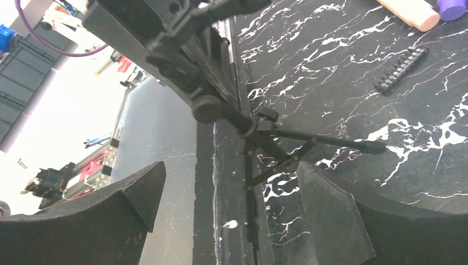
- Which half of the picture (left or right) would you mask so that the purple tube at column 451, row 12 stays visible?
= left
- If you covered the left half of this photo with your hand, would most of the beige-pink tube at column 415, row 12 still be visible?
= yes
